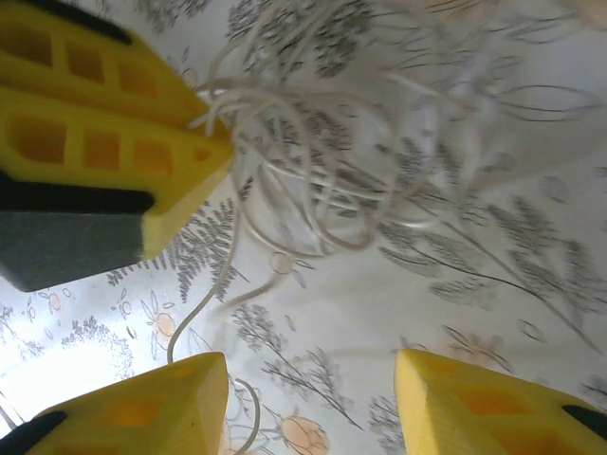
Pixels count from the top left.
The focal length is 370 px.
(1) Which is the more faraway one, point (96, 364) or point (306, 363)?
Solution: Point (96, 364).
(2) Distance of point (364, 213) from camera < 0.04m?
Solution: No.
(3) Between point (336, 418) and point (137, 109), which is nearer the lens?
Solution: Point (137, 109).
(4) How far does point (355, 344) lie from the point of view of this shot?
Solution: 0.12m.
